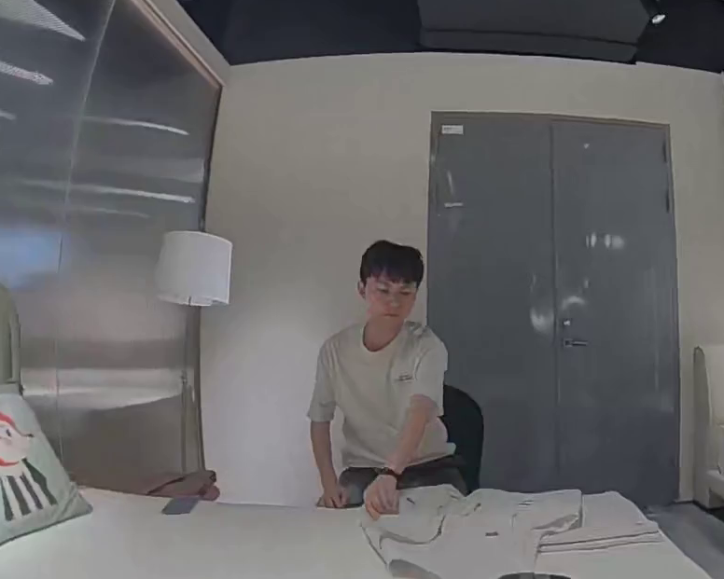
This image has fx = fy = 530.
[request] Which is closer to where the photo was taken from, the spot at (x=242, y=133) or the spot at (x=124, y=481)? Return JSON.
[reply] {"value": "spot at (x=124, y=481)"}
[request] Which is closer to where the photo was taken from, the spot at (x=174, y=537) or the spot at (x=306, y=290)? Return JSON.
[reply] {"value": "spot at (x=174, y=537)"}
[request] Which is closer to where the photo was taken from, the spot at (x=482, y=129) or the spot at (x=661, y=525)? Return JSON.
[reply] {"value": "spot at (x=661, y=525)"}
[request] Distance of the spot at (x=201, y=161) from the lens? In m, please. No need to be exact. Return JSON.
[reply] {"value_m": 3.3}
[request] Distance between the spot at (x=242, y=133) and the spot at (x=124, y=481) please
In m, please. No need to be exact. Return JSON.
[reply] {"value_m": 2.1}
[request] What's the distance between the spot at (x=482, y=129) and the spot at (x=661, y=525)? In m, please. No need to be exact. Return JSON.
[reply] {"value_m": 2.5}
